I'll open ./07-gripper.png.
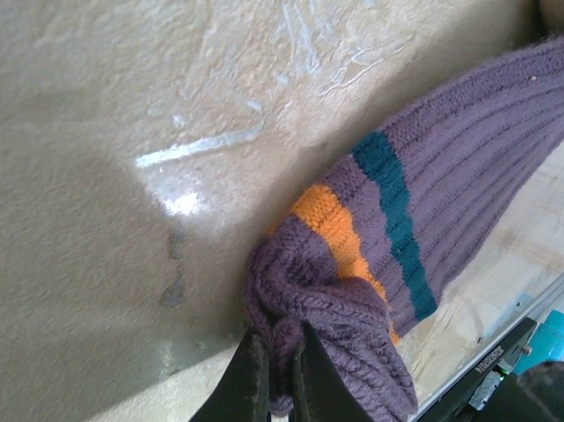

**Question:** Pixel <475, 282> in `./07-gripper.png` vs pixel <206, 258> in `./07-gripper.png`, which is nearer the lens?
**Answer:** Going with pixel <206, 258> in `./07-gripper.png`.

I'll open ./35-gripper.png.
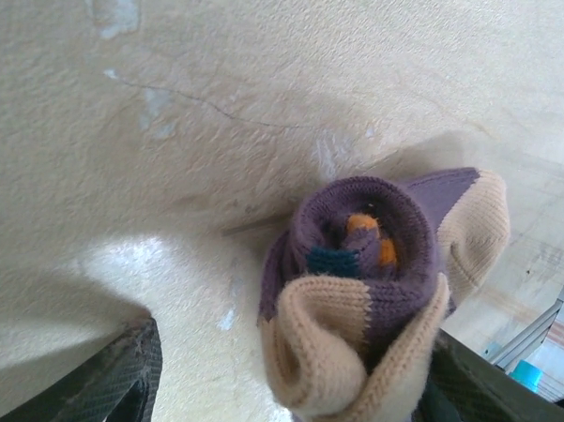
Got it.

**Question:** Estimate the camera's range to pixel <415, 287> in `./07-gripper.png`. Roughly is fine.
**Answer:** Roughly 136 mm from the viewpoint.

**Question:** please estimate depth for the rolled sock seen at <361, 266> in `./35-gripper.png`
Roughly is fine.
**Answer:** Maybe 83 mm.

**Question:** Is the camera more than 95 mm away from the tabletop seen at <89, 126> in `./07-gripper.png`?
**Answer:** no

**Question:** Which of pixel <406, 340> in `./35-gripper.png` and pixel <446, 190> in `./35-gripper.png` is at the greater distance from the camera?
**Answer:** I think pixel <446, 190> in `./35-gripper.png`.

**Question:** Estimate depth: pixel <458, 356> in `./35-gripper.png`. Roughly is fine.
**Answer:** Estimated at 71 mm.

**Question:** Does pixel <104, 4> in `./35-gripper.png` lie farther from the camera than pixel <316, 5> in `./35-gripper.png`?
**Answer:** no

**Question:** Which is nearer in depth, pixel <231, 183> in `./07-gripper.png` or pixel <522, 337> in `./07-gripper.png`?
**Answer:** Pixel <231, 183> in `./07-gripper.png` is closest.

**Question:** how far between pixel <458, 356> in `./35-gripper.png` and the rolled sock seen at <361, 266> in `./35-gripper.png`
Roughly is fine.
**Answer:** I get 25 mm.

